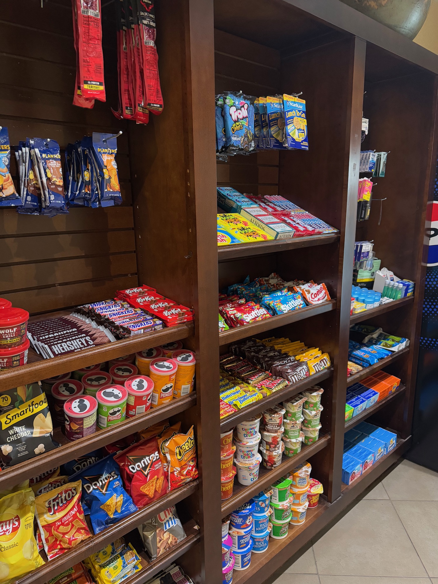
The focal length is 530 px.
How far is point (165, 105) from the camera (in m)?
1.260
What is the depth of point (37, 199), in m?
1.199
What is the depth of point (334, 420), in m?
1.812
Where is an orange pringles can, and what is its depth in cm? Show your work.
Location: (162, 379)
Opposite edges: (160, 404), (164, 356)
Size in the image = √((164 - 160)² + (404 - 356)²) = 48 px
Real size ≈ 11.5 cm
Depth = focal length · real size / size in the image = 530 · 11.5 / 48 = 127.0 cm
